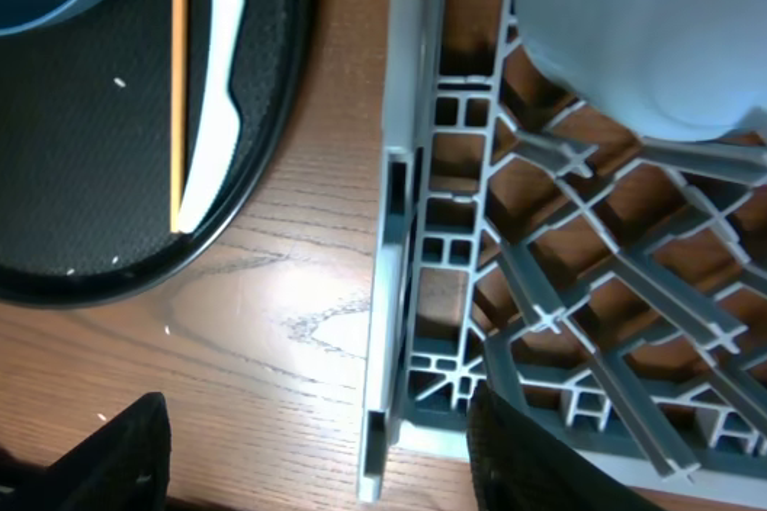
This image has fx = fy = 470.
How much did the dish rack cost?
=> The photo doesn't show what the rack cost, so I can't tell.
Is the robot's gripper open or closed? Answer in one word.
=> Open
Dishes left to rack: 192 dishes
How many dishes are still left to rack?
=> There are 192 dishes left to rack.
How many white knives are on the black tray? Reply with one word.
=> One
Along the gripper's forward direction, how far do the fingertips have left to the spot at <645, 57> (meters)?
=> Approx. 0.071 m
